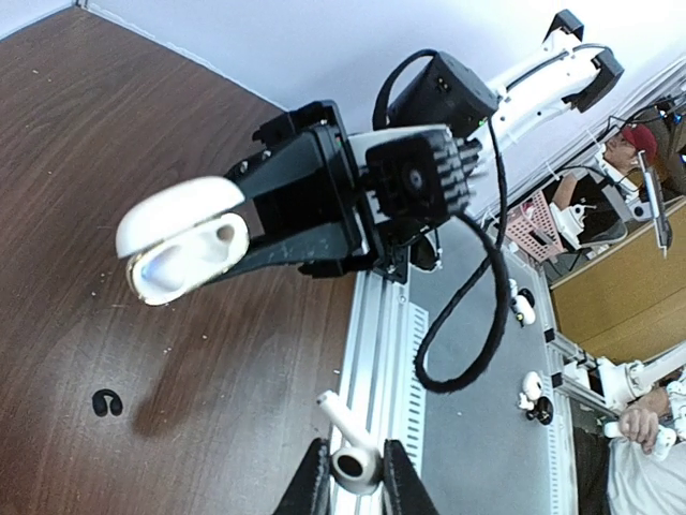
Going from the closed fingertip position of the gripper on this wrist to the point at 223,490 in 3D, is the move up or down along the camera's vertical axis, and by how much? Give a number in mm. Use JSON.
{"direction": "down", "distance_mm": 143}

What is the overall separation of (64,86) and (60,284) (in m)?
0.31

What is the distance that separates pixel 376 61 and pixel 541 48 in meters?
0.35

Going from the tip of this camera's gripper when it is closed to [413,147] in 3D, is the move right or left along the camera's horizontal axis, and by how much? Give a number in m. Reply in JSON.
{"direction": "right", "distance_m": 0.022}

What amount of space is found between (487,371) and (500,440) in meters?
0.12

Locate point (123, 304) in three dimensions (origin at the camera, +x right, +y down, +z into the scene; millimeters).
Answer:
(-218, 34, 296)

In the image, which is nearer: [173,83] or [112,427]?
[112,427]

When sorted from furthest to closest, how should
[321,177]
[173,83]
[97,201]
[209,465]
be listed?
[173,83] > [97,201] > [209,465] > [321,177]

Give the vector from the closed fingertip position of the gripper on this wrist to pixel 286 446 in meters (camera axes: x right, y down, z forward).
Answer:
(-0.065, 0.121, 0.227)

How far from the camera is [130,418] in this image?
251 mm

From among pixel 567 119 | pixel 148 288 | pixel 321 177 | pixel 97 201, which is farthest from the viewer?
pixel 567 119

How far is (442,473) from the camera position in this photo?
1.312 feet

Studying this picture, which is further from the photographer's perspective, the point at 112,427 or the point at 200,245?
the point at 112,427

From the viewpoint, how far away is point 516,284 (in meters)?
0.77

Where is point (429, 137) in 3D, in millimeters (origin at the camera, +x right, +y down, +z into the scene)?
(28, -48, 124)

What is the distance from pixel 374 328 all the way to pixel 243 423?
210 mm

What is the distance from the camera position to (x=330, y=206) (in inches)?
7.34

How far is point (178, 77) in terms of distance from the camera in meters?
0.49

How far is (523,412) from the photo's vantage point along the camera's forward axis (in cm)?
55.5

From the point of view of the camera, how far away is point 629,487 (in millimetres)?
623

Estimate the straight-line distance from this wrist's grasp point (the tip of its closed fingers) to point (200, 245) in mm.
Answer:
96

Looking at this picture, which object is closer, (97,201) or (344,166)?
(344,166)

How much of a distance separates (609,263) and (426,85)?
2.94 metres

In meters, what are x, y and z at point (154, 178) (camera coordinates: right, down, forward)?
(-0.237, -0.107, 0.380)

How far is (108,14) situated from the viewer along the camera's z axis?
478 mm

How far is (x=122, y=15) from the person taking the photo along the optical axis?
0.50m

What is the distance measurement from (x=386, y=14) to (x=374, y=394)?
577 mm
